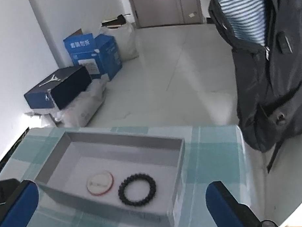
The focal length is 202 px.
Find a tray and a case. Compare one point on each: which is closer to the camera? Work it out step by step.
Tray: pixel (178, 181), depth ≈ 20.5 cm
Case: pixel (99, 182), depth ≈ 28.8 cm
Comparison: 20.5 < 28.8
Closer: tray
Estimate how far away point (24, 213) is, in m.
0.08
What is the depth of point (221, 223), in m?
0.08
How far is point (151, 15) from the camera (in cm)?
220.1
